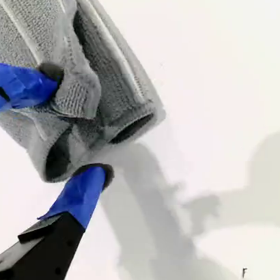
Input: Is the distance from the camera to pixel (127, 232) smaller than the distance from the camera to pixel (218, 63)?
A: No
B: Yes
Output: A: No
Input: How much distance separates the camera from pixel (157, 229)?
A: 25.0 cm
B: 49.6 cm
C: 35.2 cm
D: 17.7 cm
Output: D: 17.7 cm
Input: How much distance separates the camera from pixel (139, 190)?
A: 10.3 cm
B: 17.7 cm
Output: B: 17.7 cm
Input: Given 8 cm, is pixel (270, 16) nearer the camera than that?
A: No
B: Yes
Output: A: No
